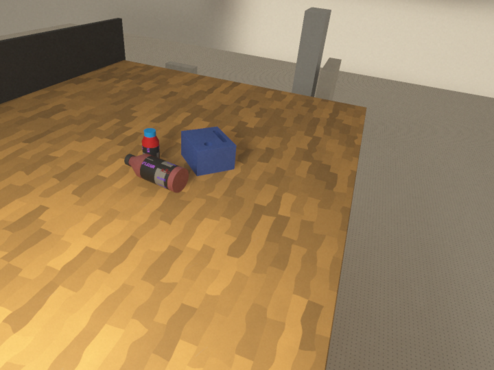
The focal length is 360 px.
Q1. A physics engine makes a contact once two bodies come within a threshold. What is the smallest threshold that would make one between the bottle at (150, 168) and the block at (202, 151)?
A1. 4.9 cm

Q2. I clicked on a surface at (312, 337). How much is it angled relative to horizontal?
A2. 0 deg

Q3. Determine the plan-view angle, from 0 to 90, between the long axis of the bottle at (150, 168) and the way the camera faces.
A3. 64 deg

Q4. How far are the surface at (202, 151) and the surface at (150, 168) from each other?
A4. 13.6 cm

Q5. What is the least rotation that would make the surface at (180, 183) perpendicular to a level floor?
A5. 0 deg

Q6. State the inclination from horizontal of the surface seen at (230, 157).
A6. 90 deg

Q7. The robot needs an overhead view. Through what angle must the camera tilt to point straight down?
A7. 57 deg

